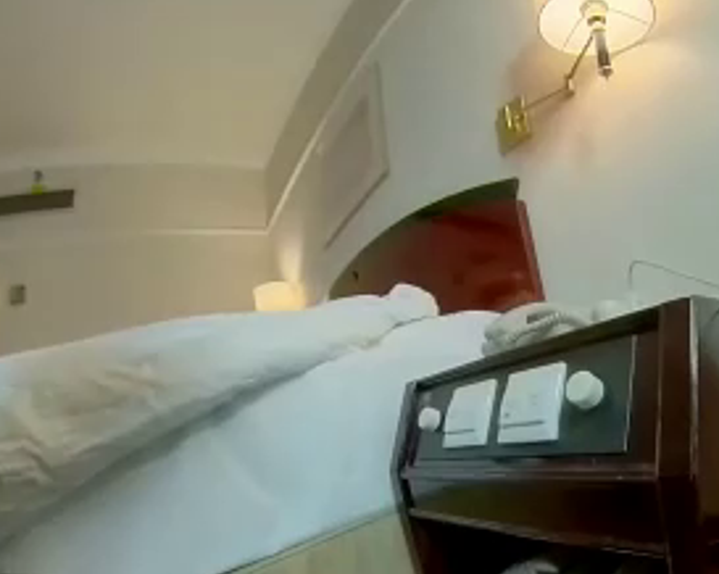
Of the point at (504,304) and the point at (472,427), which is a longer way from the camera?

The point at (504,304).

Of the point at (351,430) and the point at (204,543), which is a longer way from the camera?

The point at (351,430).

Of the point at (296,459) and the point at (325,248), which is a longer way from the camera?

The point at (325,248).

